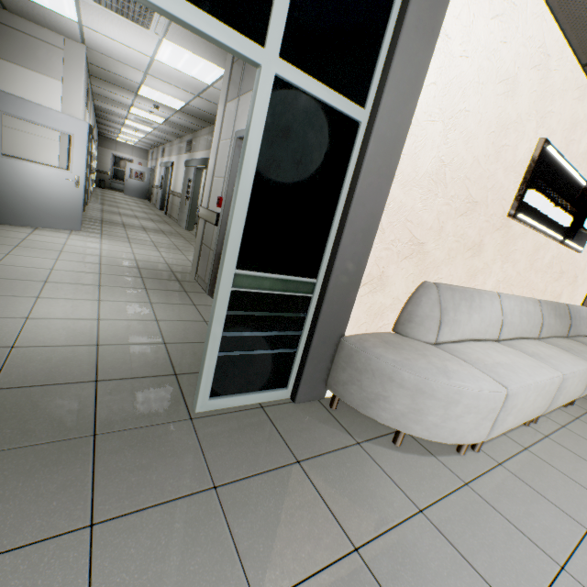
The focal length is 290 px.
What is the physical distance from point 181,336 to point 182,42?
13.9 feet

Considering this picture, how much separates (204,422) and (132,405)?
0.46 meters

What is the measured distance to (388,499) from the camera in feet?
5.33

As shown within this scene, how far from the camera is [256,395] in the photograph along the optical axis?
2.12 metres

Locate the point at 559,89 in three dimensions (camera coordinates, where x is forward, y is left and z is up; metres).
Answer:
(2.68, -2.43, 1.87)

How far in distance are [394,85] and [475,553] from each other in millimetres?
2549

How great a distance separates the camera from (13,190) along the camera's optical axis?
4902 millimetres

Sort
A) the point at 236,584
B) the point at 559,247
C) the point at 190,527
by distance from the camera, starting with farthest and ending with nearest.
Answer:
1. the point at 559,247
2. the point at 190,527
3. the point at 236,584

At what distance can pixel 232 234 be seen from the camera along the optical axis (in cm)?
162

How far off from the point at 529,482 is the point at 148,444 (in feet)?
8.29

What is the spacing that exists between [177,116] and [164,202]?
7070mm

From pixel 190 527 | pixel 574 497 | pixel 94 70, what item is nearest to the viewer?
pixel 190 527

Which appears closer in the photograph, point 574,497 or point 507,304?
point 574,497

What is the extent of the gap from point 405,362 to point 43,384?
229 cm

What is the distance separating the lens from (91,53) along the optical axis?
5492 millimetres

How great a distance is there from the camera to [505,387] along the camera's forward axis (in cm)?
204

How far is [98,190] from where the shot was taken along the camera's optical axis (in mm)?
17750

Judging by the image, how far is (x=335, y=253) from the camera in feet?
6.50

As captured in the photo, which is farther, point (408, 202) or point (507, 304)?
point (507, 304)

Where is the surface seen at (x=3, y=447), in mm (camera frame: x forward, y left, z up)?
(1371, 1356, -718)

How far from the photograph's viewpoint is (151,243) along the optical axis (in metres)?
6.64

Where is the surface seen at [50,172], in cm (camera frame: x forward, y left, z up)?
(522, 432, 215)

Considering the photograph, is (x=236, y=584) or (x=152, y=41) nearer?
(x=236, y=584)
